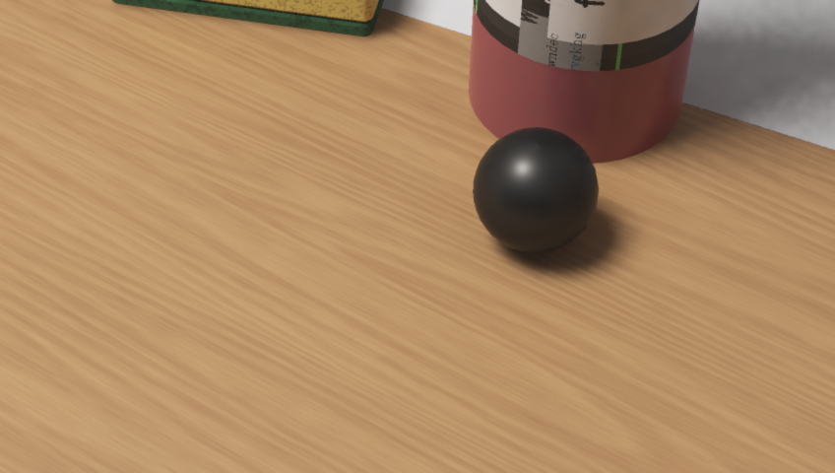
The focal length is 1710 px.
Distance from the ball at 536,190 to the spot at 372,172?
a: 9.9 in
b: 5.4 in
c: 1.6 in
d: 3.0 in
d
distance the spot at 709,25 and the spot at 683,65
a: 2.7 in
b: 4.9 in
a
Give the 3D distance separating the spot at 715,0 and the spot at 834,142.
a: 0.8 in
b: 1.6 in
c: 3.4 in
d: 0.4 in
c
Checking: how far is the spot at 834,142 from my camera right now?
a: 23.3 in
b: 46.5 in
a
What is the distance between the spot at 700,40 and the spot at 18,199, measured point to point?
a: 10.0 in
b: 20.1 in
a
distance from camera to the spot at 715,0?
a: 12.6 in
b: 25.6 in
b
